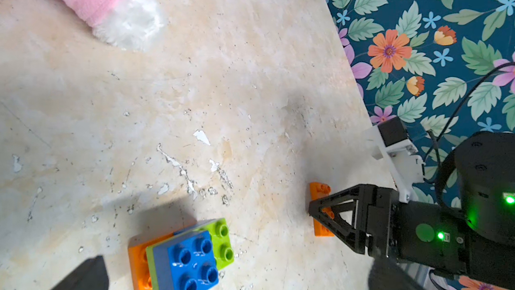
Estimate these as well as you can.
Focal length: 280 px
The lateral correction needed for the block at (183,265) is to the left.
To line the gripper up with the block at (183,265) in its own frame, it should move 4 cm left and 6 cm down.
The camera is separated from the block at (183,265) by 16 cm.
